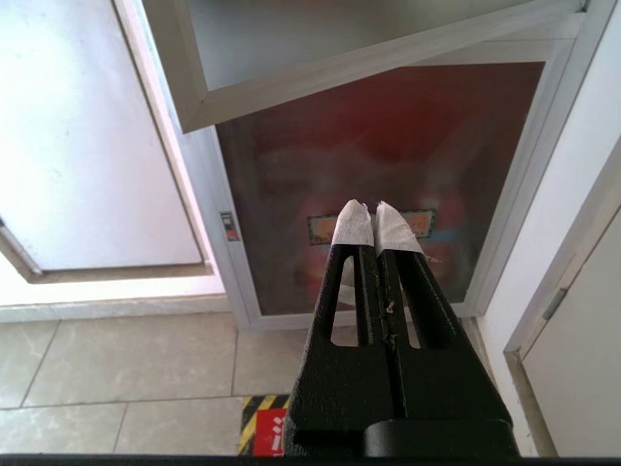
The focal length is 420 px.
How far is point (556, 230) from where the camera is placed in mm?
783

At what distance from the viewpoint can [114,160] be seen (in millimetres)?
1051

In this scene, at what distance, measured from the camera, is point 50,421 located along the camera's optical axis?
47.79 inches

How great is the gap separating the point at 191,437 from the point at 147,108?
0.858 metres

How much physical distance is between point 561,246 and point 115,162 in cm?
101.7

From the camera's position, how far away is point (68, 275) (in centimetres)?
133.9

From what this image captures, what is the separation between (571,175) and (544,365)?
460 mm

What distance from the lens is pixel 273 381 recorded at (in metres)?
1.256

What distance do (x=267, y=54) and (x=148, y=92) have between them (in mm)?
617

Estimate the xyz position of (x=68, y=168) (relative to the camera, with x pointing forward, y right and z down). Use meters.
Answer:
(1.068, -0.593, -0.159)

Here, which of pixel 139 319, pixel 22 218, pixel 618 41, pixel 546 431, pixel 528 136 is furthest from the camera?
pixel 139 319

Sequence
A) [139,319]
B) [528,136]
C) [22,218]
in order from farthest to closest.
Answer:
[139,319], [22,218], [528,136]

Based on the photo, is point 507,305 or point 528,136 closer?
point 528,136

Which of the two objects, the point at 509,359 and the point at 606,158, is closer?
the point at 606,158

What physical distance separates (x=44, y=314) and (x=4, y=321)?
5.79 inches

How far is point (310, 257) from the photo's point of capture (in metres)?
0.994

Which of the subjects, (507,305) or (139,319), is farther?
(139,319)

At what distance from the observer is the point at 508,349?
1062 mm

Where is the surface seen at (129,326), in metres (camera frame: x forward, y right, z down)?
(1.429, -0.598, 0.311)

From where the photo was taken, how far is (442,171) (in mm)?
818

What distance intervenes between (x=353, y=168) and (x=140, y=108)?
50.6cm

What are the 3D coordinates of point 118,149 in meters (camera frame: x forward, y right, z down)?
(1.030, -0.456, -0.198)

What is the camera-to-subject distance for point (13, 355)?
4.510ft
